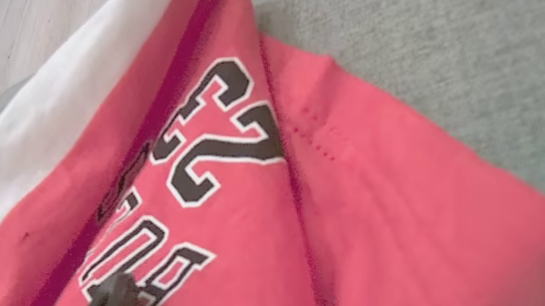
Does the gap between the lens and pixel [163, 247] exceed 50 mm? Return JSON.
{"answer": true}
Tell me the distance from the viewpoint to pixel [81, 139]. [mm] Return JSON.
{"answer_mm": 122}
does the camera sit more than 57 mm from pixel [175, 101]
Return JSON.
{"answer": true}
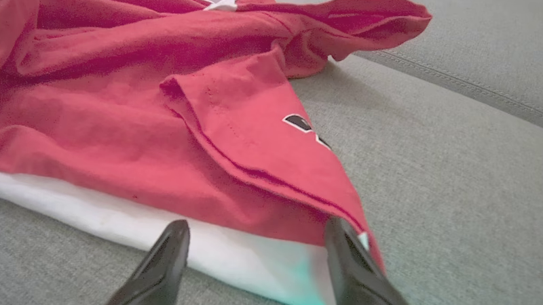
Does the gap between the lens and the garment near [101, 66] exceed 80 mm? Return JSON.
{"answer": true}
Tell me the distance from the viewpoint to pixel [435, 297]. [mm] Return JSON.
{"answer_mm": 126}
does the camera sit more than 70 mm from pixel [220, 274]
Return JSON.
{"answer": true}
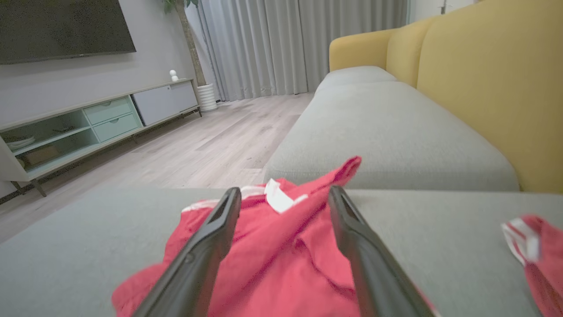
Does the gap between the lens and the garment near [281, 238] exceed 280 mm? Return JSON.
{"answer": false}
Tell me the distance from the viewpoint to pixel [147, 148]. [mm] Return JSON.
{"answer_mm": 2029}
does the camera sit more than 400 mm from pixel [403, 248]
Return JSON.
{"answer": false}
